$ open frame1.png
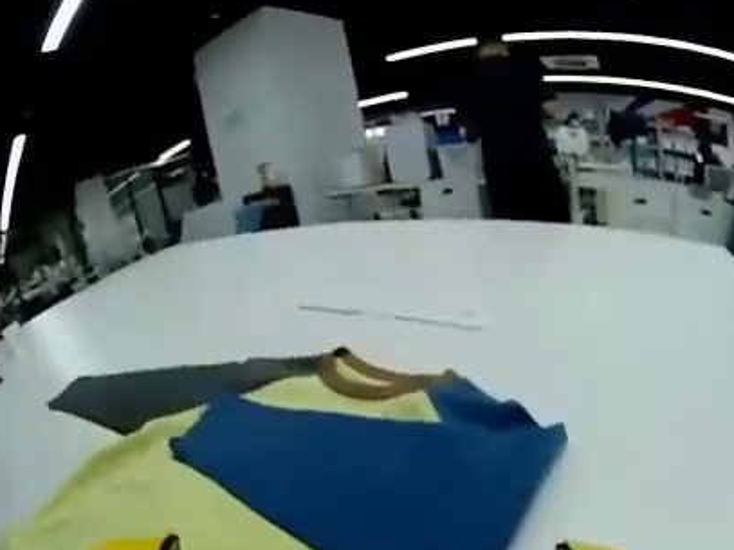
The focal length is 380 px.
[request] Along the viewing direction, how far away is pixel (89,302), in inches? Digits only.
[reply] 43.8
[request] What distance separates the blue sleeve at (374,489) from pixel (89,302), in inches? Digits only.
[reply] 53.1
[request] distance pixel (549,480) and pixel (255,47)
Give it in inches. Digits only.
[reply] 141.8
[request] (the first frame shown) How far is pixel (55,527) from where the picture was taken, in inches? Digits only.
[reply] 7.5
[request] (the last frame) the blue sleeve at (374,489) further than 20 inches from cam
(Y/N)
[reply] N.
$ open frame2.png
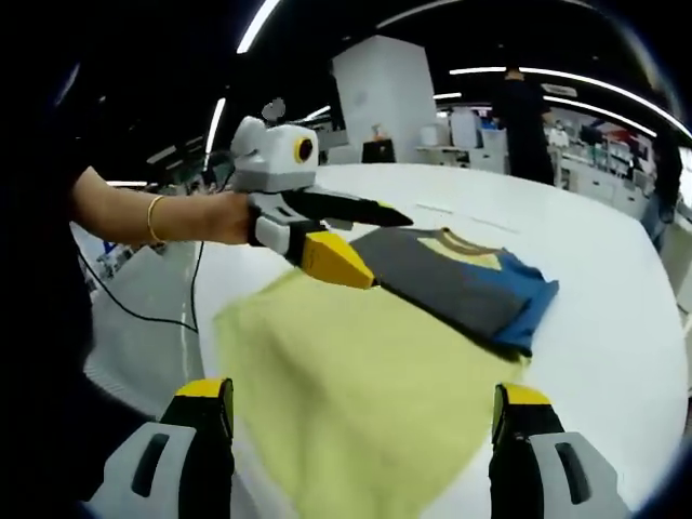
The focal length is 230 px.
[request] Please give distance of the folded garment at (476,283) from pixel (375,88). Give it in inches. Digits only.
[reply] 131.0
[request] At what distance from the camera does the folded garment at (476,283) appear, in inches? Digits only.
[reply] 10.8
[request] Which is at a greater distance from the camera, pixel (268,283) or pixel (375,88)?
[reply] pixel (375,88)
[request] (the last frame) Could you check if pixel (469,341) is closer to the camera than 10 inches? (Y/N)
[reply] Y.
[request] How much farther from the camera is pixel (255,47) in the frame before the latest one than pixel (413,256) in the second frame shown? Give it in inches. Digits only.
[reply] 98.2
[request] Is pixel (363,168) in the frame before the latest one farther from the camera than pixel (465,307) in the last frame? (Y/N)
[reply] Y.
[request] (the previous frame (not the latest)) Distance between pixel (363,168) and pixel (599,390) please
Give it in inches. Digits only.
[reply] 102.8
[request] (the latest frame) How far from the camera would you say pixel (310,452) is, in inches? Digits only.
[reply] 5.9
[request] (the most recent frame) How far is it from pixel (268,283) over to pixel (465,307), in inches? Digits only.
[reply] 12.5
